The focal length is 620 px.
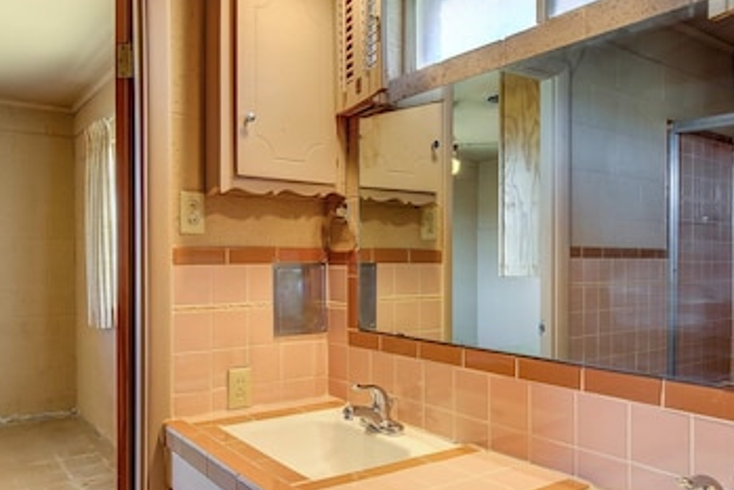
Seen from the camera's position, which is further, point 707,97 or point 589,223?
point 589,223

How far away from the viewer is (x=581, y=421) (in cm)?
117

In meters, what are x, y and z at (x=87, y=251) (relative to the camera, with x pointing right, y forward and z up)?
(-1.89, 4.12, -0.05)

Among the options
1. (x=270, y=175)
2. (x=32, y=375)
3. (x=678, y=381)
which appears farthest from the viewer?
(x=32, y=375)

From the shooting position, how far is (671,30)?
3.80ft

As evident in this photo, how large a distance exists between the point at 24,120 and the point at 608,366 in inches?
184

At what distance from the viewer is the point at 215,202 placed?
172 cm

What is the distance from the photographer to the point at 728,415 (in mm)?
975

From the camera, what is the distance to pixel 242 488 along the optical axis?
119cm

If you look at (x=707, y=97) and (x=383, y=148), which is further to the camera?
(x=383, y=148)

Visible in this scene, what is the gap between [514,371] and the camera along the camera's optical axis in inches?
51.5

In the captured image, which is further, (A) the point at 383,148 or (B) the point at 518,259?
(A) the point at 383,148

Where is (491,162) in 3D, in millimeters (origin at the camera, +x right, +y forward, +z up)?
(300, 1525, 198)

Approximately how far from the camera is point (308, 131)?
1.74 meters

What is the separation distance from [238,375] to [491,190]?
86cm

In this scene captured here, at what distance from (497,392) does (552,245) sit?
347 mm

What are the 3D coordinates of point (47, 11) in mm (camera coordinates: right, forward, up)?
(-1562, 3005, 1135)

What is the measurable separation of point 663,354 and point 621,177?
0.38 metres

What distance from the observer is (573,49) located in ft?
4.30

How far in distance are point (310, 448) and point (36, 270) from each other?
12.3 ft

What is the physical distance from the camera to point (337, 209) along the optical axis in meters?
1.87

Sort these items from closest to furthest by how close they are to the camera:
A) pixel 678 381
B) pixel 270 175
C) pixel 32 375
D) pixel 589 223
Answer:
pixel 678 381
pixel 589 223
pixel 270 175
pixel 32 375

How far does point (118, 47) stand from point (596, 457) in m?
1.57
